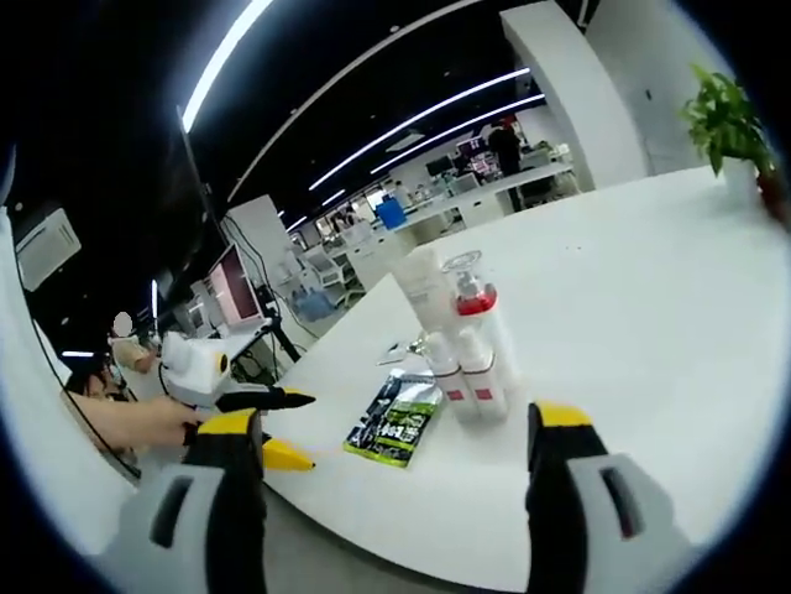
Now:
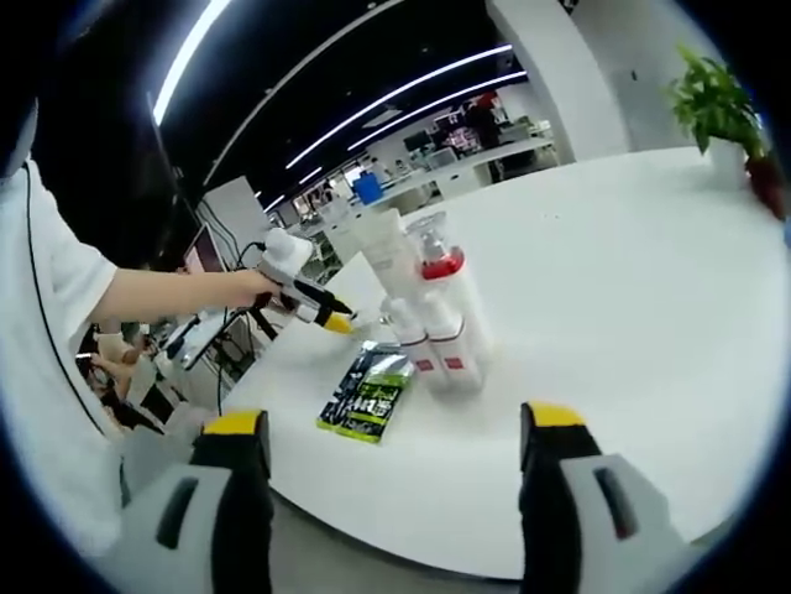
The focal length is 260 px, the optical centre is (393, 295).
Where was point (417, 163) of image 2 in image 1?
[439, 189]
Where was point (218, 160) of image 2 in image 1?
[242, 177]
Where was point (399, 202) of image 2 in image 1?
[422, 228]
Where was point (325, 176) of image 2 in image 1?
[348, 198]
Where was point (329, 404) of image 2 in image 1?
[355, 428]
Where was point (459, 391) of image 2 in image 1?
[486, 420]
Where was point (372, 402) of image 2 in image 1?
[400, 429]
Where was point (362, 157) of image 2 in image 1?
[385, 181]
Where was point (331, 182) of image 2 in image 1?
[354, 205]
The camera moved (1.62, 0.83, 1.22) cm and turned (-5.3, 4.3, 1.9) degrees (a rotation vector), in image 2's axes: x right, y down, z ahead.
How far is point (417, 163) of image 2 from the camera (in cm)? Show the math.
Match in image 1: (439, 189)
Lens distortion: too large to triangulate
Depth by eye: about 461.7 cm
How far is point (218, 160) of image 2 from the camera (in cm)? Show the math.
Match in image 1: (242, 177)
Lens distortion: too large to triangulate
Depth by eye: about 299.9 cm
